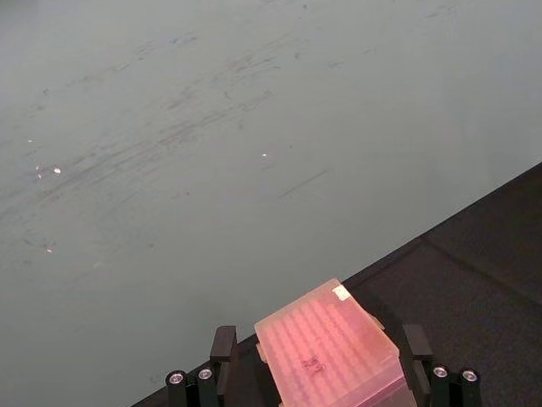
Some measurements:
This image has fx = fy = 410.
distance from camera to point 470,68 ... 80.9 cm
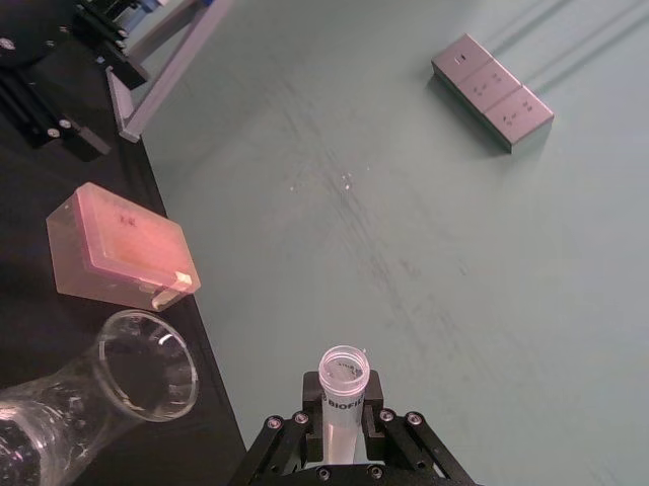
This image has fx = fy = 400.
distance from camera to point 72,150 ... 23.6 cm
